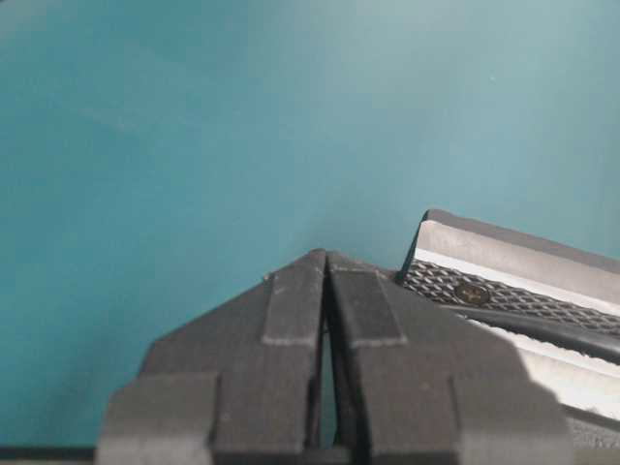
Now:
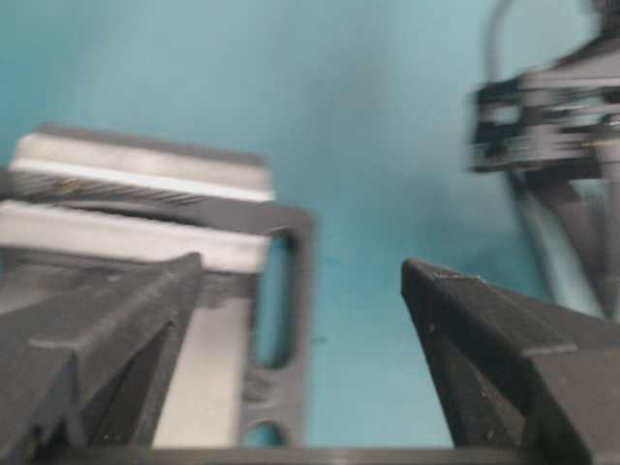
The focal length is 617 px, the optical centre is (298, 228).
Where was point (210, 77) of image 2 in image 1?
[597, 188]
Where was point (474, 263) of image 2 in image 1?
out of view
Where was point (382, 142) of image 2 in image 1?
out of view
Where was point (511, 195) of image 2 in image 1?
out of view
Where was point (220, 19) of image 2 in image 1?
[600, 125]
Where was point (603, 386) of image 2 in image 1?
on the gripper
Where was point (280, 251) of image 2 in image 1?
out of view
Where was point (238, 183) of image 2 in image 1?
out of view
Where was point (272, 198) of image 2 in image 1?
out of view
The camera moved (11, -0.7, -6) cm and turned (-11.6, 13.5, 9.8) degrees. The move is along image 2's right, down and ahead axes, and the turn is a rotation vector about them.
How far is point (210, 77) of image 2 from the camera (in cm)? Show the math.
Match in image 1: (597, 188)
Lens distortion: small
With the camera's turn undone = (597, 188) rotated by (11.6, -13.5, -9.8) degrees = (421, 30)
Parallax in x = 421 - 210 = 211 px
Pixels from centre = 421 - 298 = 123 px
Depth = (focal length * move right - pixels from centre * move ahead) / parallax = (617 * 11 - 123 * (-6)) / 211 = (6787 - (-738)) / 211 = 7525 / 211 = 35.7 cm
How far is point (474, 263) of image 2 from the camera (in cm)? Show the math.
Match in image 1: out of view, so can't triangulate
Depth by eye ~ 33.7 cm
